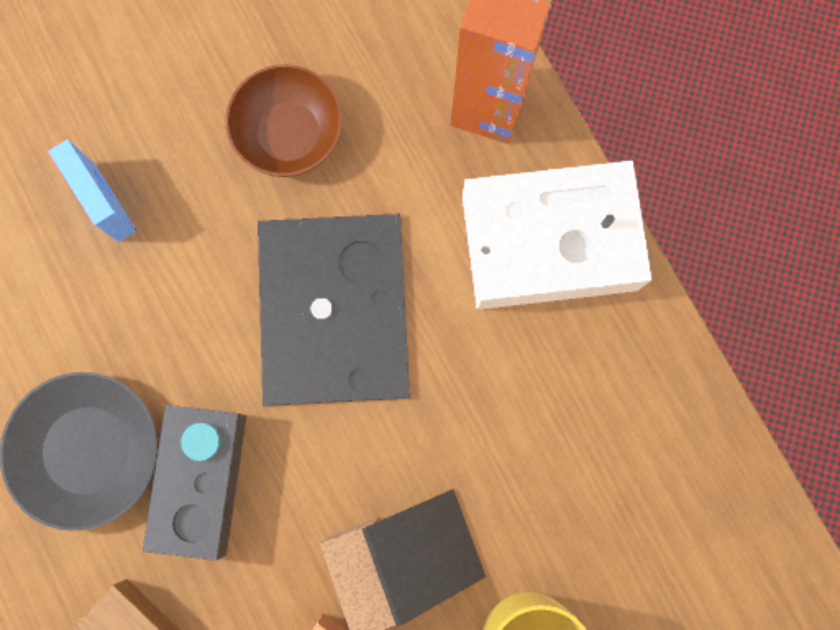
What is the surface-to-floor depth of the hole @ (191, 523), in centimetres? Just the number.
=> 0.7
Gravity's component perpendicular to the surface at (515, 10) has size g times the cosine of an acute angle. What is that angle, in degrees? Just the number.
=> 0
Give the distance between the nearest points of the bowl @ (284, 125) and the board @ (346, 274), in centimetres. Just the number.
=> 4.4
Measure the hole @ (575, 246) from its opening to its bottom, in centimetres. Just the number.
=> 2.5
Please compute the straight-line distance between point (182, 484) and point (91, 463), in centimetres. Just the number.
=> 11.2
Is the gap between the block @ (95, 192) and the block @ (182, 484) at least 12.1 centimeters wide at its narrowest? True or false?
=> true
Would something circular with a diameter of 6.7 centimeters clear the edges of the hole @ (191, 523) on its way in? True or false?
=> false
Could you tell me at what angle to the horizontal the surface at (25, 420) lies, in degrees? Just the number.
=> 38
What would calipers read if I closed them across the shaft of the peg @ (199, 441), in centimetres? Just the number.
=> 3.5
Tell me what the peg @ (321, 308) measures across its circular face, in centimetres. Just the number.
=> 2.1
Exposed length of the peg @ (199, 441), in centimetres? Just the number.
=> 1.0
